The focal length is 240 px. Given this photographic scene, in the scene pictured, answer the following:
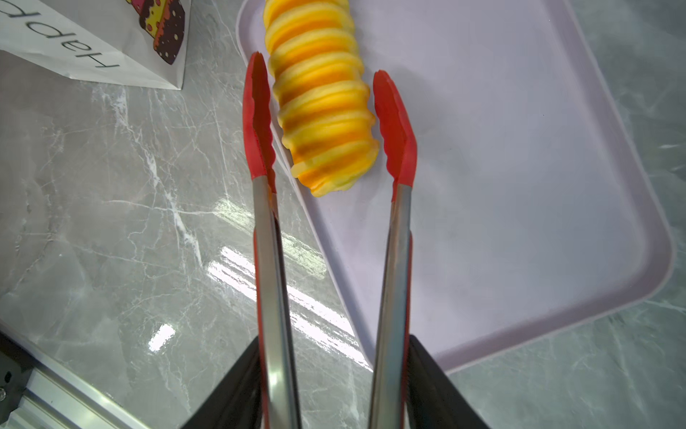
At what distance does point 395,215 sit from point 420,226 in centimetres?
10.3

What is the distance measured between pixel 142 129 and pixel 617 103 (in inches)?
14.90

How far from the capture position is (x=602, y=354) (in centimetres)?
18.5

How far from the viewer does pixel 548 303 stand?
0.605ft

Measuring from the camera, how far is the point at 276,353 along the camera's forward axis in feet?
0.235

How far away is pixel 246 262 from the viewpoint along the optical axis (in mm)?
205

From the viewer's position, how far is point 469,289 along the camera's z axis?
18.9 cm

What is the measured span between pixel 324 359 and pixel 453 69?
0.237m

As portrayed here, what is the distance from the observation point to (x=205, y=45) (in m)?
0.202

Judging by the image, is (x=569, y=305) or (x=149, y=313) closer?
(x=569, y=305)

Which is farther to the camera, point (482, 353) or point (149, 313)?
point (149, 313)

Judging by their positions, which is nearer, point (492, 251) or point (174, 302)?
point (492, 251)

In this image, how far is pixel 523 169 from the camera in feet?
0.598

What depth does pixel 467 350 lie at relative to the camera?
190 millimetres

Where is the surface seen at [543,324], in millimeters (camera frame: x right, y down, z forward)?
(148, 76, 185)

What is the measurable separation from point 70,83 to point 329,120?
260mm

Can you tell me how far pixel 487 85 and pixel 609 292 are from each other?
165 millimetres

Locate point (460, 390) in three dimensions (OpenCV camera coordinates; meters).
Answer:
(0.091, 0.128, 0.194)

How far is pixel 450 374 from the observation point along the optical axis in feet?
0.637

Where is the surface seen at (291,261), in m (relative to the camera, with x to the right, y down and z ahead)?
(-0.043, 0.036, 0.202)

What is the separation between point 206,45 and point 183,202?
127mm
